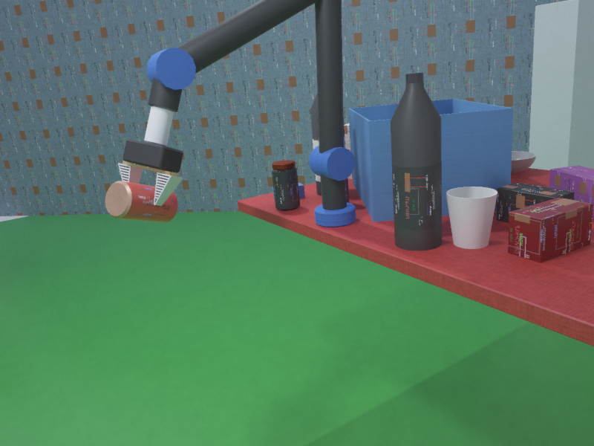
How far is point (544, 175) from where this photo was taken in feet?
4.520

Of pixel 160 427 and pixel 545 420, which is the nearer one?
pixel 545 420

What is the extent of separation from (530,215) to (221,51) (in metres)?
0.609

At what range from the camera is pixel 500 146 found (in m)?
1.058

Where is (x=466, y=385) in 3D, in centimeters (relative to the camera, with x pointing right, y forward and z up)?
(60.3, 177.4, -57.6)

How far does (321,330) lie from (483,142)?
4.537 feet

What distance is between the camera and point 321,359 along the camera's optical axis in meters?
2.017

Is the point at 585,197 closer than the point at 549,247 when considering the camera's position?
No

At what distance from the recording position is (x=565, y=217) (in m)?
0.815

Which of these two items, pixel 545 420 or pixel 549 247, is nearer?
pixel 549 247

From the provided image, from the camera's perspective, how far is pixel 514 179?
1.359 meters

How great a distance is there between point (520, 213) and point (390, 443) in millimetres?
995

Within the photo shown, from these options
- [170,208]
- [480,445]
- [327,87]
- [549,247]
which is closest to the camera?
[549,247]

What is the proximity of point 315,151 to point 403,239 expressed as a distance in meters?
0.303

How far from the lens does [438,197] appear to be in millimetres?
894

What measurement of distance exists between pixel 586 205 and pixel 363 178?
0.507 m

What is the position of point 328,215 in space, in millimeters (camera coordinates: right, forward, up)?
(68, 1083, 17)

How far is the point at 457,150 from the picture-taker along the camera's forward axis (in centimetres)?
106.0

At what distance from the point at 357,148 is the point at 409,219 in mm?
433

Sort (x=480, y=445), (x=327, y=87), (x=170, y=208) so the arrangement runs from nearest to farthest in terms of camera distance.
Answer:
(x=170, y=208), (x=327, y=87), (x=480, y=445)

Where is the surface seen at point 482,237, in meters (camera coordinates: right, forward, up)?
(0.330, 0.889, -0.026)

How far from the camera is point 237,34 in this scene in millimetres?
918

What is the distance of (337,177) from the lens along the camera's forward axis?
106.3 cm
